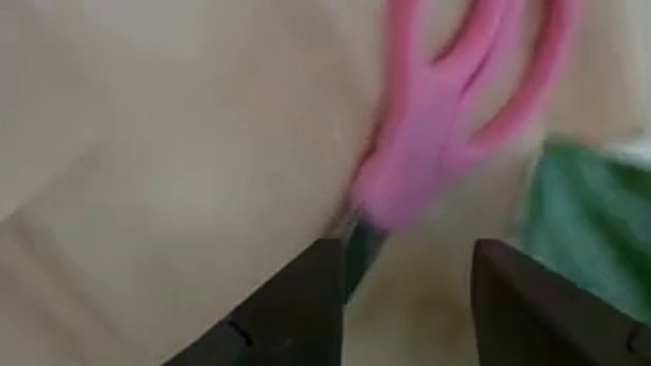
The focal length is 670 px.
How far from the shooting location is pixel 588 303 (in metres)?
0.08

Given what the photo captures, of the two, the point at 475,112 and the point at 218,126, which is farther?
the point at 475,112

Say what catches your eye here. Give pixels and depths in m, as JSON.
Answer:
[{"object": "pink scissors", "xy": [454, 66], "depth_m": 0.150}]

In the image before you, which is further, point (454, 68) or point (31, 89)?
point (454, 68)

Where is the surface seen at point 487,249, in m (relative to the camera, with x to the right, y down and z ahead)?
(0.024, 0.010, 0.098)

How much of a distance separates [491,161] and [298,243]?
6.0 cm

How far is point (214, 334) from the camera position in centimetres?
7.4

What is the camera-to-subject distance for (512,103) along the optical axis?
169mm

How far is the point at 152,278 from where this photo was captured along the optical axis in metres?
0.13

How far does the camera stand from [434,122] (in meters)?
0.15

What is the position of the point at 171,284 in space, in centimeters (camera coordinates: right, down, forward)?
(-3.0, 2.0, 13.2)

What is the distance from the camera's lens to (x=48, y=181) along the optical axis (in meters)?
0.11

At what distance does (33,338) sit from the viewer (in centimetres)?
12.0

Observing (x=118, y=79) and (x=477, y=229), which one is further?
(x=477, y=229)

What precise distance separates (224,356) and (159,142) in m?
0.06

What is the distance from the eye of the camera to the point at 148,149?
119mm

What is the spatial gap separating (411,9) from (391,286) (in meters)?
0.07

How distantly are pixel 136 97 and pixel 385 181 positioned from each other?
2.30 inches
